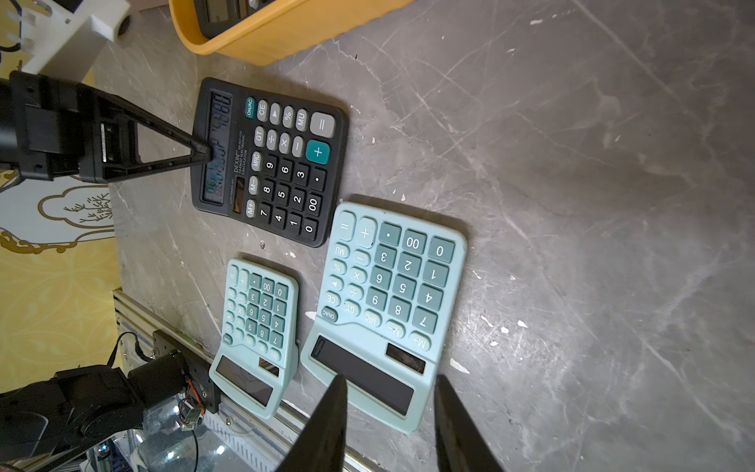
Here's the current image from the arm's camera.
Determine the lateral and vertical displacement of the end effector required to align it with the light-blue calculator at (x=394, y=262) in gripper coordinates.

0.7 cm to the right, 2.5 cm down

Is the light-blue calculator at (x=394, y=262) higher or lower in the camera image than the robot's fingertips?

Higher

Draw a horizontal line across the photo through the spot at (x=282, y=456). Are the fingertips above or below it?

Above

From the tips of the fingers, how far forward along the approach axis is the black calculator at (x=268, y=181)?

Roughly 19.8 cm

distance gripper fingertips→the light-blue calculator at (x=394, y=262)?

Roughly 12.3 cm

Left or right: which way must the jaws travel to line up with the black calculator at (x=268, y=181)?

Left

